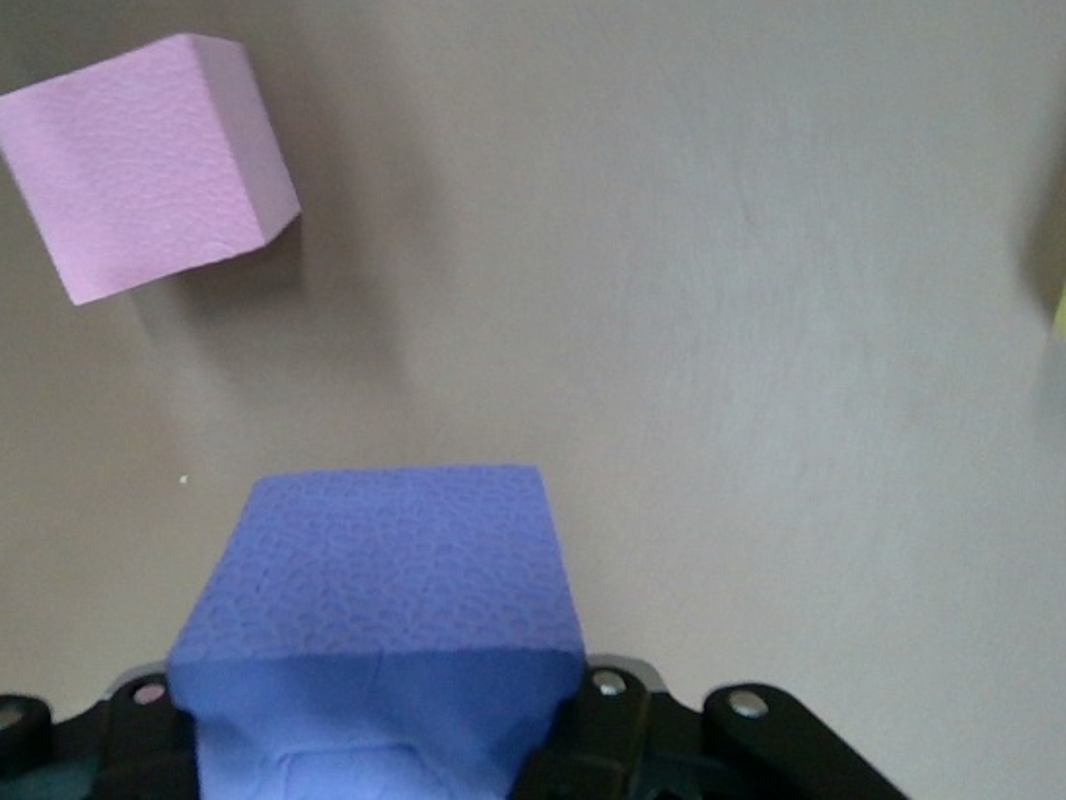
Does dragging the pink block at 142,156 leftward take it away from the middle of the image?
yes
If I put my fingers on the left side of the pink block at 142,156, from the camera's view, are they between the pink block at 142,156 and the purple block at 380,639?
no
